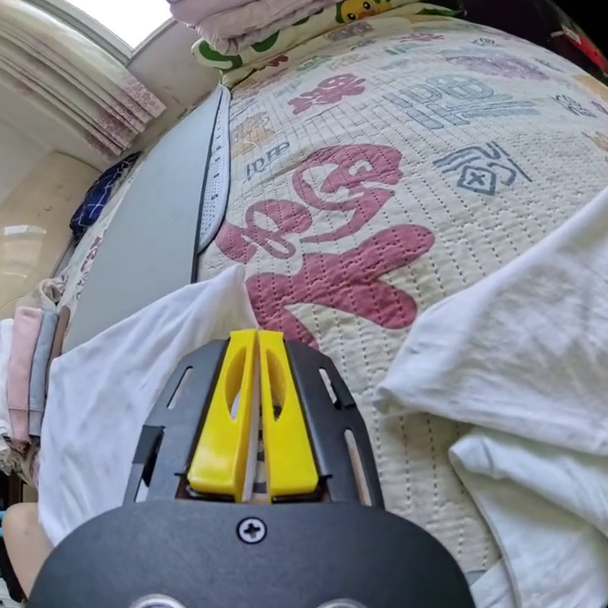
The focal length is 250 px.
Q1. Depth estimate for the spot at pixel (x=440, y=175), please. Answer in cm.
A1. 20.2 cm.

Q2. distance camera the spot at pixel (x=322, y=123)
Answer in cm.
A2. 33.9 cm.

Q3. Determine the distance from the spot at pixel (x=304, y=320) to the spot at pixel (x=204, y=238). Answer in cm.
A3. 19.7 cm.

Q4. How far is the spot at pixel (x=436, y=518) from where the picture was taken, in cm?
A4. 9.9 cm.

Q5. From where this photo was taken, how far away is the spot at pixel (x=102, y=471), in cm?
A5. 18.3 cm.

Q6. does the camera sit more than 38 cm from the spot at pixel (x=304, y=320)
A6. No.

